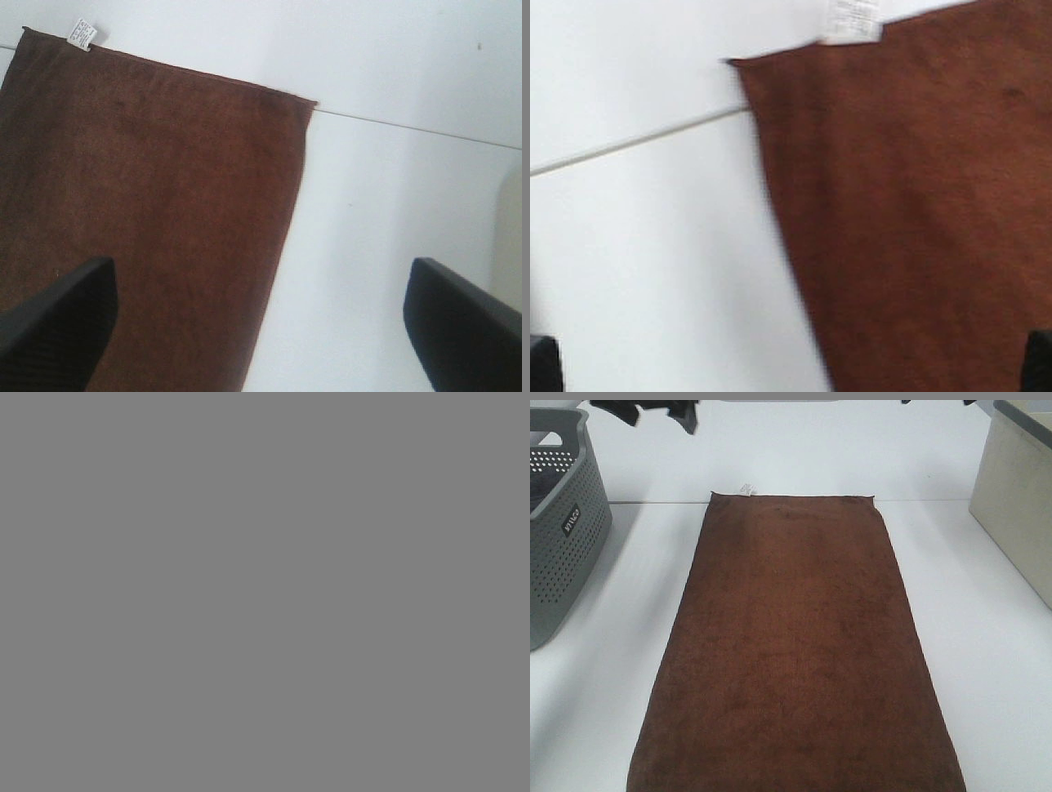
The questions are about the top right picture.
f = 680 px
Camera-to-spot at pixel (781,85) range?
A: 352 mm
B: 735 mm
A
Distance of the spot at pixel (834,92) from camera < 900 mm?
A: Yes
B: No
A
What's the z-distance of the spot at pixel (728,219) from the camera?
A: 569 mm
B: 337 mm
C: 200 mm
B
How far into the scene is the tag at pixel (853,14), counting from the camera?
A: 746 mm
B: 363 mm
B
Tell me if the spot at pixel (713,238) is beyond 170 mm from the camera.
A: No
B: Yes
B
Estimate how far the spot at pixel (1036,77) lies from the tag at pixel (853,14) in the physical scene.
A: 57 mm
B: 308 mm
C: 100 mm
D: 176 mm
C
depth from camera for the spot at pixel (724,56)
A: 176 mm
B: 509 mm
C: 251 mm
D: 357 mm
D
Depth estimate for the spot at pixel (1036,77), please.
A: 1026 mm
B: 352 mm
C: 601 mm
B
